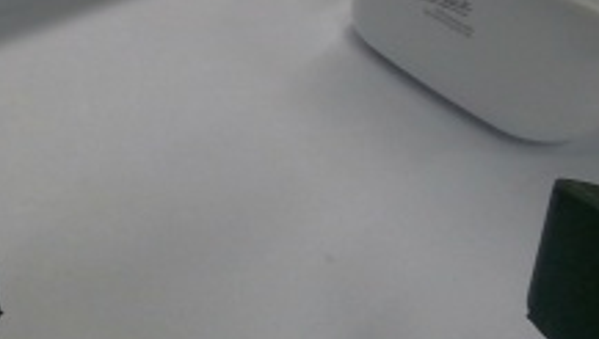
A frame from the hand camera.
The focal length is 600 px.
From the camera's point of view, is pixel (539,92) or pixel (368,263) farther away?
Pixel (539,92)

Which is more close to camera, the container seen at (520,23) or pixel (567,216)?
Pixel (567,216)

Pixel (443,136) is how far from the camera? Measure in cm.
21.6 cm

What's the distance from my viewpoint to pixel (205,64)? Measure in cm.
23.1 cm

